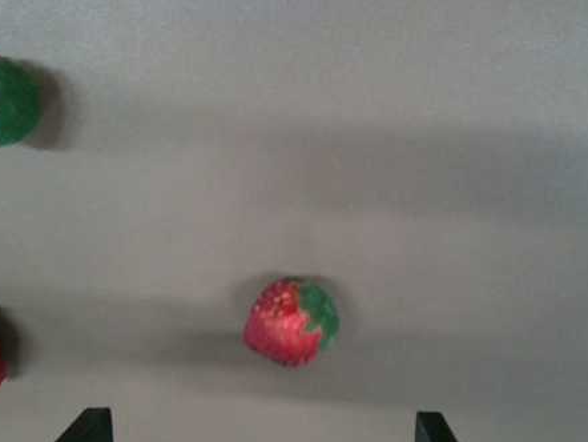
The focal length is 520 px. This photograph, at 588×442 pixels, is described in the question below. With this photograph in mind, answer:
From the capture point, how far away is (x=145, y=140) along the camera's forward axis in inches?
7.65

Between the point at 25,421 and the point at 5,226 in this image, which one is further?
the point at 25,421

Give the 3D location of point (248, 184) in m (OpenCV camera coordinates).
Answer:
(-0.018, -0.014, 0.199)

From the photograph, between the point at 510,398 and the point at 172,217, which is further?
the point at 510,398

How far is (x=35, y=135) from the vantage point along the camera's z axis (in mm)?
194

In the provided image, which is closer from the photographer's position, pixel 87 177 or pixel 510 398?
pixel 87 177

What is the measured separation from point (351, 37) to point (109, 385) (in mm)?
173

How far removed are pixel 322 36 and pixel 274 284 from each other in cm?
9.4

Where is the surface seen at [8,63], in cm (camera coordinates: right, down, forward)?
(-9.4, -5.2, 17.2)

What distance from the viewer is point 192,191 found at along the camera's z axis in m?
0.199

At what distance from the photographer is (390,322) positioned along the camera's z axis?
0.214m

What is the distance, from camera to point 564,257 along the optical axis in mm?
206

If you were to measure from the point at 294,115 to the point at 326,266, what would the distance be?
0.061m

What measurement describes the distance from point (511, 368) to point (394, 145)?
0.111 metres

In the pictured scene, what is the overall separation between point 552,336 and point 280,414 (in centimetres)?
12.3

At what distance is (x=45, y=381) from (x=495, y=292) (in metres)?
0.195

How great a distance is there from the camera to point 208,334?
215 millimetres

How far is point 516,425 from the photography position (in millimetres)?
227

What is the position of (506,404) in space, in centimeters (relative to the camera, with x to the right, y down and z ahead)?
(9.4, 8.1, 22.4)

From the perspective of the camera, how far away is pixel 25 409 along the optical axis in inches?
8.86

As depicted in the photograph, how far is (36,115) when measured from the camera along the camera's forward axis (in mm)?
181
